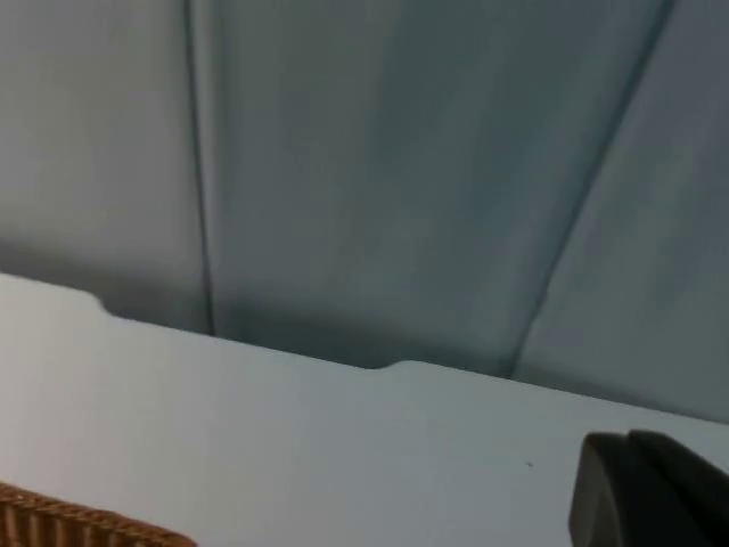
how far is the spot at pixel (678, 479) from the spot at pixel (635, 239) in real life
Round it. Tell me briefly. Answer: The distance is about 64cm.
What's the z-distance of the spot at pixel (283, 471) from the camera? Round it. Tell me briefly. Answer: Somewhere near 75cm.
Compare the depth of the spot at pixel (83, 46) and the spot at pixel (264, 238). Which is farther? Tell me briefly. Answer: The spot at pixel (264, 238) is deeper.
